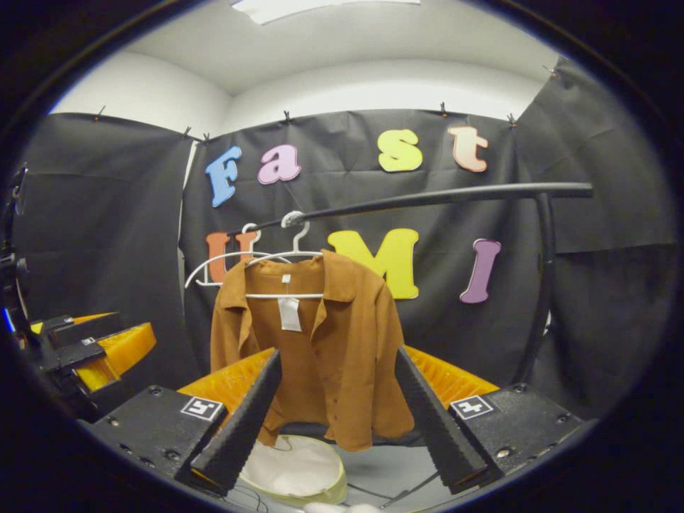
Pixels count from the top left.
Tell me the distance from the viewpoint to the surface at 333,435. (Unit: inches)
17.3
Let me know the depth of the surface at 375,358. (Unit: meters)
0.416
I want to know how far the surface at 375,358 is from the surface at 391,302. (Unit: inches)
5.3
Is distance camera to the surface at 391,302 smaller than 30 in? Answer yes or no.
Yes
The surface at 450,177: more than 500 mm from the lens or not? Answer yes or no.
Yes
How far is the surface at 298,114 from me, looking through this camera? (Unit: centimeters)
103.3
